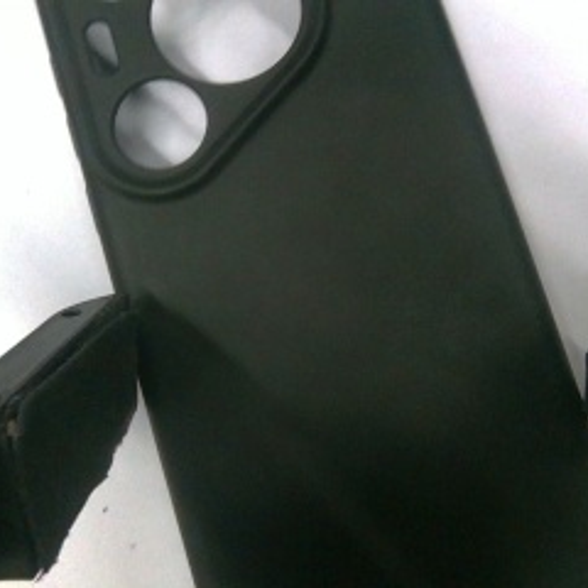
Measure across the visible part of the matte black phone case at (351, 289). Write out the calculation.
Actual size ≈ 6.4 cm
Edges: (141, 348), (524, 242)
Size in the image = √((524 − 141)² + (348 − 242)²) = 397 px
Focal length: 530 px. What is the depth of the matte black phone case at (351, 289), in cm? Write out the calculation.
Depth = focal length × actual size ÷ size in the image = 530 × 6.4 ÷ 397 = 8.5 cm
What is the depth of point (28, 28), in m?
0.112
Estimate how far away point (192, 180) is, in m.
0.087
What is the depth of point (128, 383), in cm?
8.4
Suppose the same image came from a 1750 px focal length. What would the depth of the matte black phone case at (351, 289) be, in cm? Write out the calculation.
Depth = focal length × actual size ÷ size in the image = 1750 × 6.4 ÷ 397 = 28.2 cm
